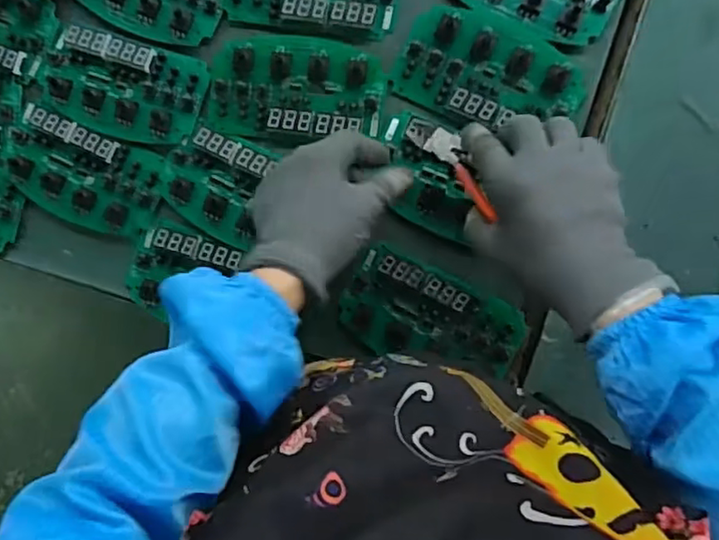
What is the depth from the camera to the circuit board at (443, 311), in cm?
51.4
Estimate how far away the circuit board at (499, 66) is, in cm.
50.5
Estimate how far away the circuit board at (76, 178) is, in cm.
54.2
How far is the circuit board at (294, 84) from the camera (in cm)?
52.2
